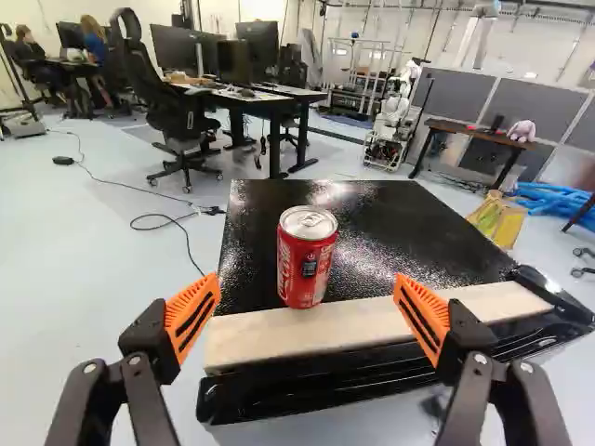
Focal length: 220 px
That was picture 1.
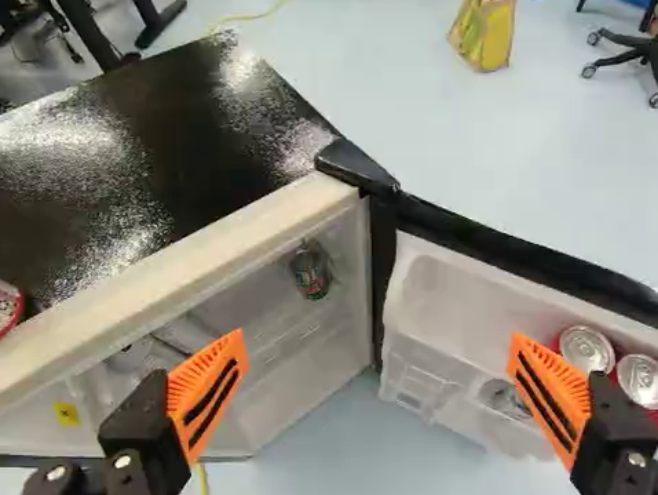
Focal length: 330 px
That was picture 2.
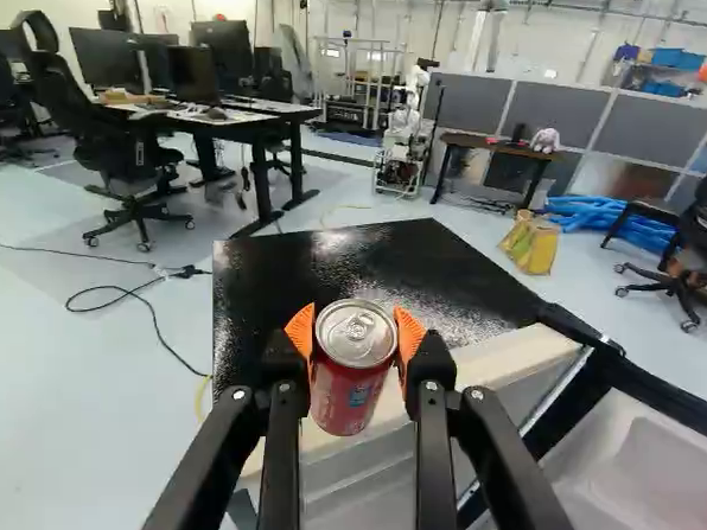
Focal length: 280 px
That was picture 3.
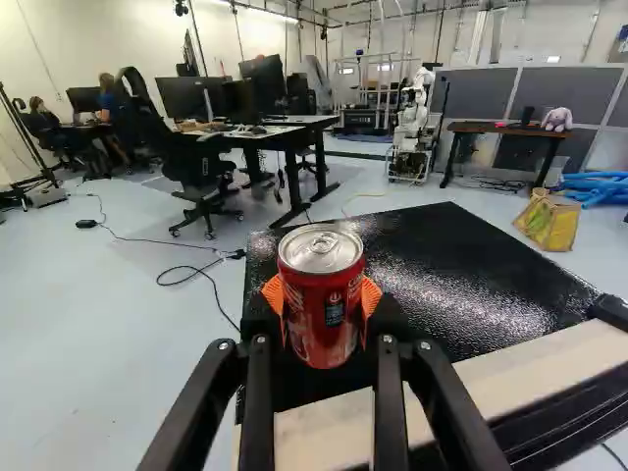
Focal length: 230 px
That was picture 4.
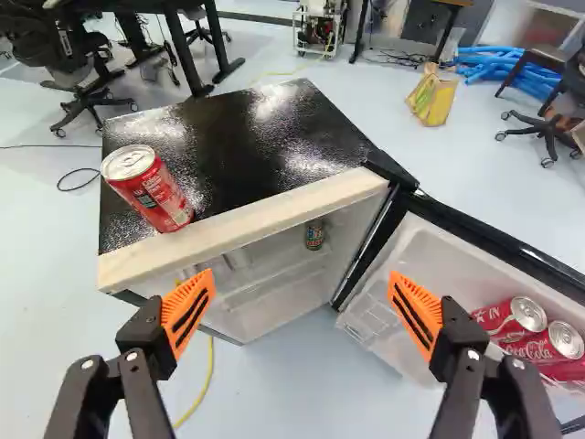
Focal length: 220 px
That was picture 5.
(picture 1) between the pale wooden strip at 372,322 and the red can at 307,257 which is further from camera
The pale wooden strip.
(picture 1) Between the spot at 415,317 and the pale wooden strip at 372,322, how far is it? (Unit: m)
0.110 m.
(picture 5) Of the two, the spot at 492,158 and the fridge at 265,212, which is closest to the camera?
The fridge at 265,212.
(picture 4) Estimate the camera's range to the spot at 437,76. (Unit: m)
2.747 m.
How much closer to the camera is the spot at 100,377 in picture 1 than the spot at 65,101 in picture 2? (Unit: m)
0.409 m.
